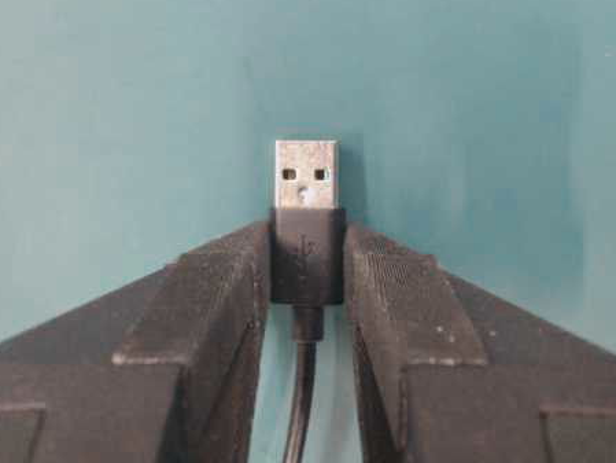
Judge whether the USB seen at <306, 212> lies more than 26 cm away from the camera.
no
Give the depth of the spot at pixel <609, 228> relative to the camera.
About 15.1 cm.
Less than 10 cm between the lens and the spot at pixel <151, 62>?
no
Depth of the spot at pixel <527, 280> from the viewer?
That's 15.5 cm.
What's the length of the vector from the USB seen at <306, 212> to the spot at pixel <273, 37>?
It comes to 3.1 cm.
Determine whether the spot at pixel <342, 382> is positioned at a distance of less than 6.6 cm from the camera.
no
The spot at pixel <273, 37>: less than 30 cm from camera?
yes
